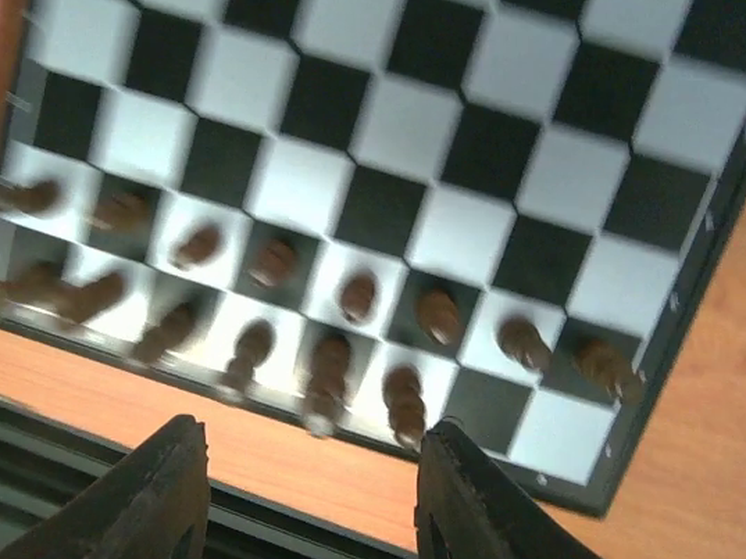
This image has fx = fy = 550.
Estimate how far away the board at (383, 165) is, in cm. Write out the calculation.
Physical size ≈ 27.7 cm
Endpoints: (8, 94), (729, 232)
Size in pixels = √((729 - 8)² + (232 - 94)²) = 734 px
Depth = focal length · physical size / size in pixels = 550 · 27.7 / 734 = 20.8 cm
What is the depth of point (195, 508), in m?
0.09
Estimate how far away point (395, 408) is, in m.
0.19
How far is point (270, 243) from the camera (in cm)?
20.7
